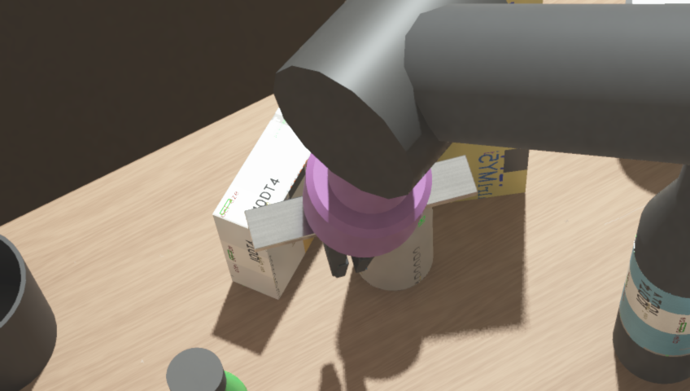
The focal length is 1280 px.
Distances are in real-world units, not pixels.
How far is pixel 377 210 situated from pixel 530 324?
0.257 meters

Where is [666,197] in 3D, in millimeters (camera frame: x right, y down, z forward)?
(172, 1, 686)

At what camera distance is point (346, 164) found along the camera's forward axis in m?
0.511

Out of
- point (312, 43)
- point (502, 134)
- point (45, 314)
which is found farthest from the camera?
point (45, 314)

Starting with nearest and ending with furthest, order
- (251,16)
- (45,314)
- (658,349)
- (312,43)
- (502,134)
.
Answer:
(502,134), (312,43), (658,349), (45,314), (251,16)

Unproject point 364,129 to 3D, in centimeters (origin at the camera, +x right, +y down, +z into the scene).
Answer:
(0.7, -2.5, 47.8)

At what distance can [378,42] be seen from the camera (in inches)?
18.63

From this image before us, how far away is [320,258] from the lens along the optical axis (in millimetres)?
875

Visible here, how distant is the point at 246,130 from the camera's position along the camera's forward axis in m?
0.936

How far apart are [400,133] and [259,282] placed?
0.397m

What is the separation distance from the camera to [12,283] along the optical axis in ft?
2.864

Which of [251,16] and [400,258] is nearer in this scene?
[400,258]

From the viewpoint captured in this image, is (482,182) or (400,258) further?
(482,182)

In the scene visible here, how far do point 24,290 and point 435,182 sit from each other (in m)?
0.279

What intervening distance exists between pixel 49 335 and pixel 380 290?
0.721ft

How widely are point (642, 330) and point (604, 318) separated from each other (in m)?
0.072

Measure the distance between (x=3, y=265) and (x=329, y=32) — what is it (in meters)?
0.440

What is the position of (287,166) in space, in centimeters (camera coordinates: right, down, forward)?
(-3.6, -1.8, 81.1)

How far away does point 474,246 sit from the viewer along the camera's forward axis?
87.1 centimetres

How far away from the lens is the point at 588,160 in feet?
2.959

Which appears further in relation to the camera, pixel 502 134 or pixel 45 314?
pixel 45 314

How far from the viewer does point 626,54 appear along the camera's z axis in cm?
40.7

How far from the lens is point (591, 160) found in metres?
0.902
